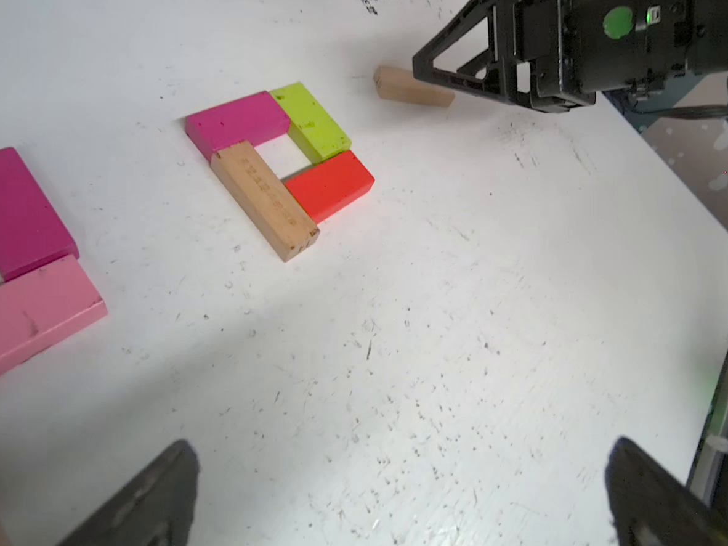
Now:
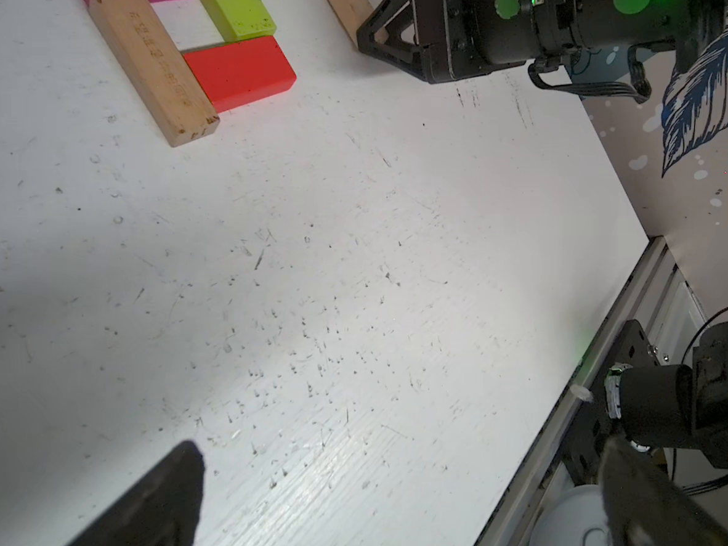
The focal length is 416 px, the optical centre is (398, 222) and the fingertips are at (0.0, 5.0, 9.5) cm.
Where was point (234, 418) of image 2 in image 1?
[372, 507]
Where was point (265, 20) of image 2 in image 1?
[342, 138]
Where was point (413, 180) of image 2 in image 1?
[492, 248]
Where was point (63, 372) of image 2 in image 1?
[226, 478]
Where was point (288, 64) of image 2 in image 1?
[366, 169]
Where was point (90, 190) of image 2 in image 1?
[228, 311]
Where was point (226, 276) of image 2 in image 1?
[344, 369]
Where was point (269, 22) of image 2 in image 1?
[345, 139]
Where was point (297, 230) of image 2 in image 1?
[397, 316]
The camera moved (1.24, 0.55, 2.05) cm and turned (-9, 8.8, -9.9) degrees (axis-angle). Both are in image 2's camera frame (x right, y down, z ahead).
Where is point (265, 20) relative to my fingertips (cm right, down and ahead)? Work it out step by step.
Same point in image 1: (342, 138)
Lens distortion: small
With the camera's turn undone = (342, 138) rotated by (9, -8.8, 9.9) degrees = (294, 48)
Disparity in x = 294 - 265 = 29 px
Pixels from centre = 294 - 398 = -104 px
Depth = (focal length * move right - pixels from centre * move ahead) / disparity = (416 * 1.24 - (-104) * 2.05) / 29 = (515.84 - (-213.2)) / 29 = 729.04 / 29 = 25.1 cm
Right of the camera ≈ -8.1 cm
Down from the camera ≈ -11.4 cm
Offset = (right, down, depth) - fingertips = (-8.1, -11.4, 25.1) - (0.0, 5.0, 9.5) = (-8.1, -16.4, 15.6) cm
Would closing now pinch that exact spot? no
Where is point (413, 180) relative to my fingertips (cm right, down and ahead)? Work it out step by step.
Same point in image 1: (492, 248)
Lens distortion: small
With the camera's turn undone = (492, 248) rotated by (9, -8.8, 9.9) degrees = (427, 193)
Disparity in x = 427 - 413 = 14 px
Pixels from centre = 427 - 398 = 29 px
Depth = (focal length * move right - pixels from centre * move ahead) / disparity = (416 * 1.24 - 29 * 2.05) / 14 = (515.84 - 59.45) / 14 = 456.39 / 14 = 32.6 cm
Right of the camera ≈ 1.1 cm
Down from the camera ≈ -3.1 cm
Offset = (right, down, depth) - fingertips = (1.1, -3.1, 32.6) - (0.0, 5.0, 9.5) = (1.1, -8.1, 23.1) cm
Would closing now pinch that exact spot? no
